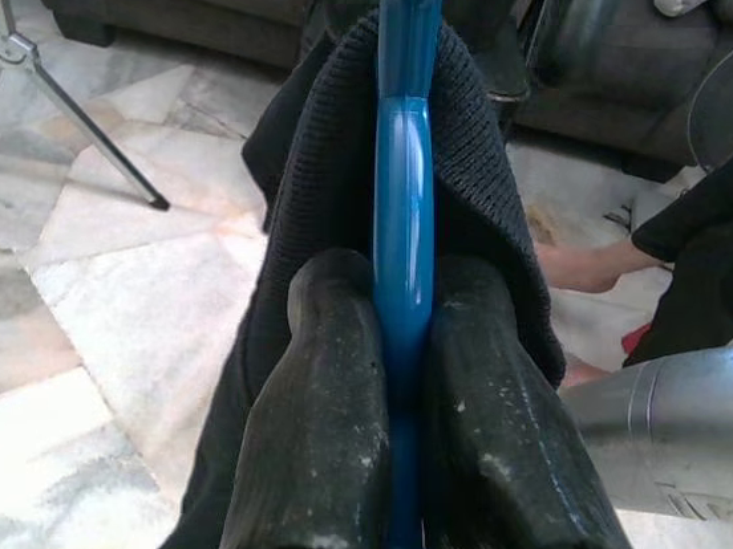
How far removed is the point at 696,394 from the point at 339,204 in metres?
0.31

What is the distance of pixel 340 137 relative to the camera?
0.10 m

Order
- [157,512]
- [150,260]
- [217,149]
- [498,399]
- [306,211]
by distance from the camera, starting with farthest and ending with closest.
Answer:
[217,149], [150,260], [157,512], [306,211], [498,399]

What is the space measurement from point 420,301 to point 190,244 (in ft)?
3.24

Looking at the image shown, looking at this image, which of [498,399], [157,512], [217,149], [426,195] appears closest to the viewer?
[498,399]

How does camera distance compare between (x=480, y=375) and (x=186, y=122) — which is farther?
(x=186, y=122)

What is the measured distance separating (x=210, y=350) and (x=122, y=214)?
1.158 ft

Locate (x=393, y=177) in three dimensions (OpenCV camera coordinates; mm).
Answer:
(4, -15, 82)

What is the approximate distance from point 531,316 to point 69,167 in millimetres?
1173

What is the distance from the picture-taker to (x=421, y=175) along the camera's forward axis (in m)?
0.08

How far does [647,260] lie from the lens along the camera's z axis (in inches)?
33.66

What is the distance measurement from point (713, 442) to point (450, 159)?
1.007 ft

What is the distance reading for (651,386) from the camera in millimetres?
351

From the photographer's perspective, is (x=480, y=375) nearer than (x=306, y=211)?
Yes

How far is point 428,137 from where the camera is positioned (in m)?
0.09

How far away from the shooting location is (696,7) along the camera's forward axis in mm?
1096

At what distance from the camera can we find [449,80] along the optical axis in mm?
97

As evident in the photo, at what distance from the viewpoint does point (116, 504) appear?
0.71 m

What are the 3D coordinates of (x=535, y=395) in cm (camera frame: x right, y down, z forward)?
(2.0, 1.4, 6.3)

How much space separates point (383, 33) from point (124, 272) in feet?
3.15

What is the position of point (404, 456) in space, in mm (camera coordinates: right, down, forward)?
(5, 25, 74)

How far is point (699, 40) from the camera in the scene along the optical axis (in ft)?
3.56

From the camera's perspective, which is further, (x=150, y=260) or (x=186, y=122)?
(x=186, y=122)
